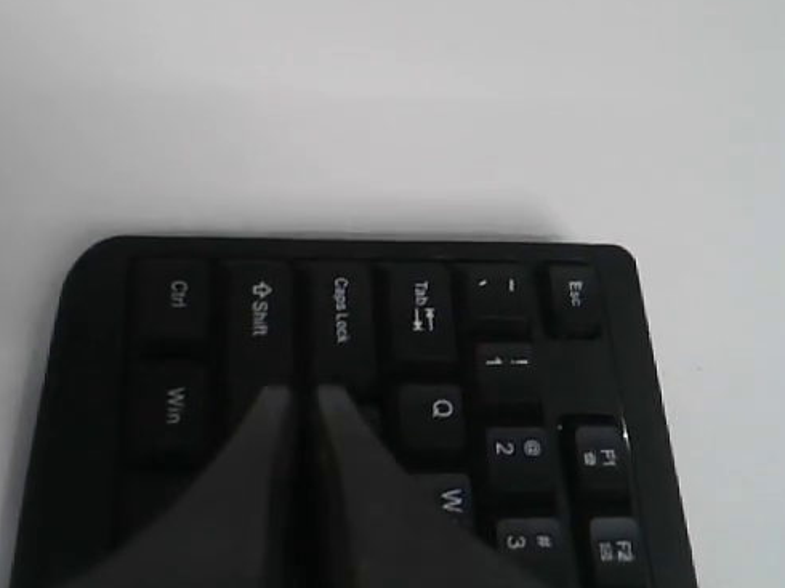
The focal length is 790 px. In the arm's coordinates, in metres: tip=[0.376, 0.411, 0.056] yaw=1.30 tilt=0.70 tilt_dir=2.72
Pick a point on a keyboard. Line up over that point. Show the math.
Keyboard: at (494, 361)
Going straight down, the gripper lands at: (254, 502)
Offset right in the image ~ 0.051 m
Offset up in the image ~ 0.032 m
Image right, in the arm's axes = (cos(yaw), sin(yaw)) = (cos(1.30), sin(1.30)) = (0.267, 0.964)
Image up, in the arm's axes = (-sin(yaw), cos(yaw)) = (-0.964, 0.267)
Move = offset right * image right + offset up * image up = 0.051 * (0.267, 0.964) + 0.032 * (-0.964, 0.267) = (-0.017, 0.058) m
New position = tip + move = (0.376, 0.411) + (-0.017, 0.058) = (0.359, 0.469) m
Length of the move = sqrt((-0.017)**2 + 0.058**2) = 0.060 m
Lined up to begin with (within 0.02 m)? 0.060 >= 0.02, so no
